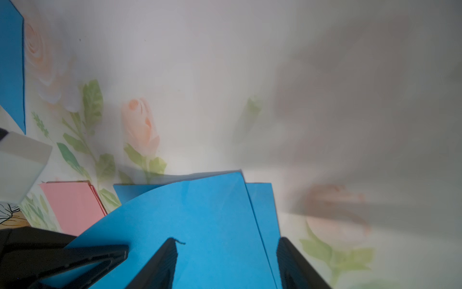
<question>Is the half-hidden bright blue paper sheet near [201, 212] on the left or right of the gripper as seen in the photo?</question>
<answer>left</answer>
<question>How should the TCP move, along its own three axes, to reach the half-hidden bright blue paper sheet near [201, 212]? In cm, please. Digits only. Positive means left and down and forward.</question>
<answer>(+2.5, +2.4, +4.4)</answer>
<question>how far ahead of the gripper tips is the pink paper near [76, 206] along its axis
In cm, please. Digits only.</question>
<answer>13.4</answer>
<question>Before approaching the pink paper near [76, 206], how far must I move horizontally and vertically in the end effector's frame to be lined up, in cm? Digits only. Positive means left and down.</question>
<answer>(+24.9, +10.6)</answer>
